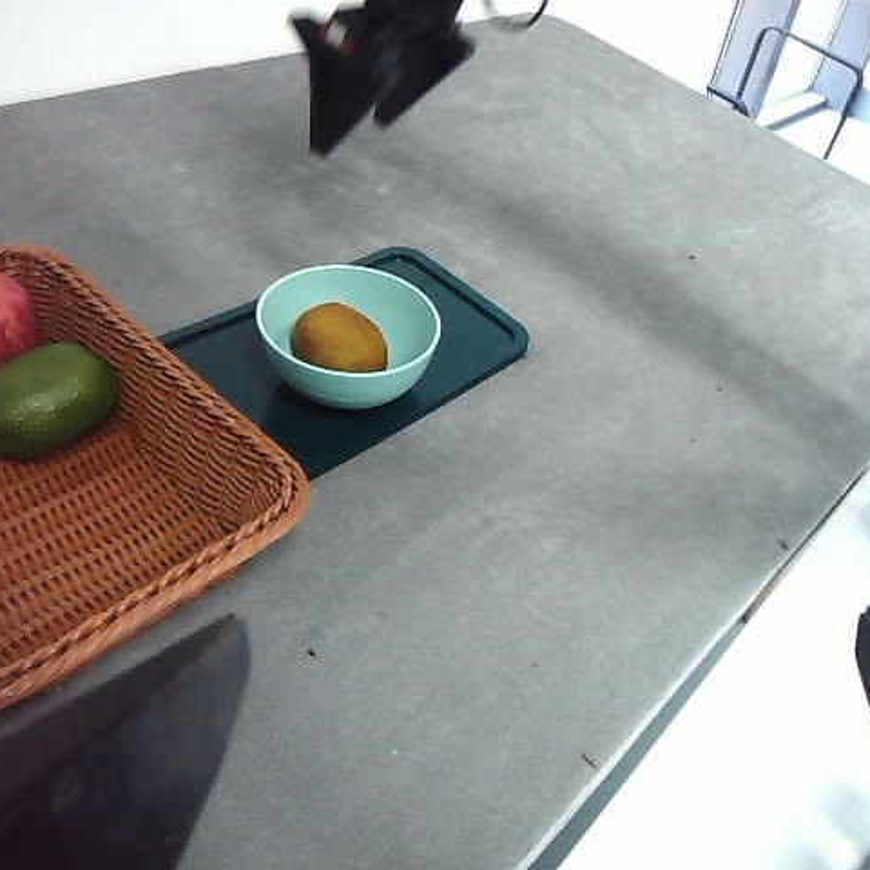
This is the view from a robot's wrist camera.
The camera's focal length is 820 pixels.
Input: How wide must the gripper open to fit around the bowl (millimeters)? Tell me briefly.
Output: Around 118 millimetres across.
Input: Pick the nearer of the bowl and the desk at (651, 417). Tell me briefly.
Output: The bowl.
Input: Report the depth value at the green fruit. In millimeters, please. Tell me briefly.
Output: 454 millimetres, roughly.
